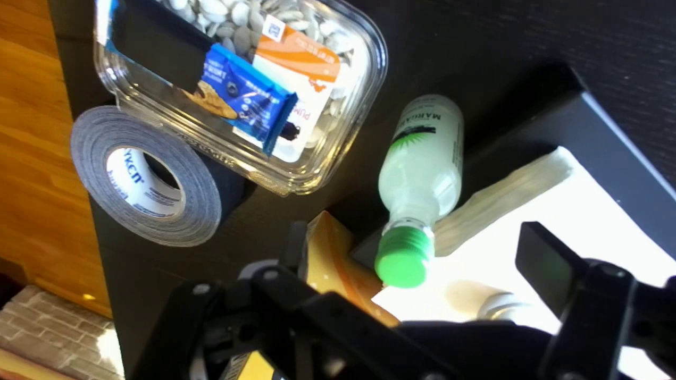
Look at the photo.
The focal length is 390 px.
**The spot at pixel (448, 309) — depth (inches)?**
11.1in.

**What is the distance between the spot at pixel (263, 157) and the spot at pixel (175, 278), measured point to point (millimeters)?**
326mm.

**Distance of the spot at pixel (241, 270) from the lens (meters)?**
0.471m.

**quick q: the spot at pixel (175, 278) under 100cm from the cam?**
Yes.

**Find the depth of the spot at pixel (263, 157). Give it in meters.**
0.271m.

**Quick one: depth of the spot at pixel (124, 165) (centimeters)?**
37.1cm.

